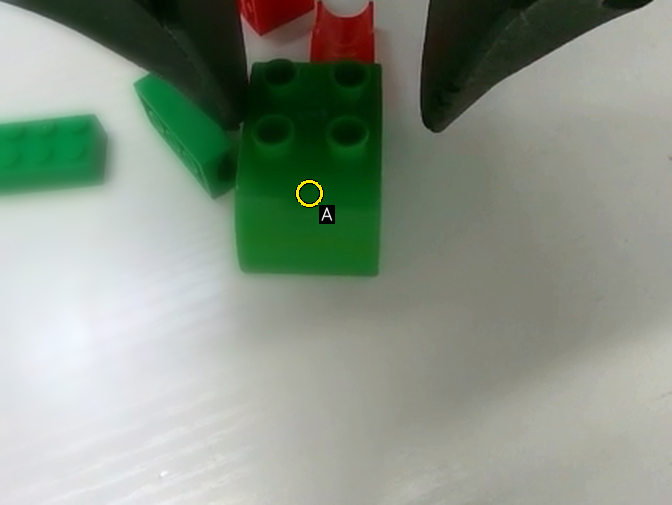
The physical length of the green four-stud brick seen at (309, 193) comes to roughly 1.9 in.
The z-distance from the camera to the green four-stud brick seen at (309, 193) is 5.0 in.
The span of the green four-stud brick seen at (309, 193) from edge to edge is 1.2 in.
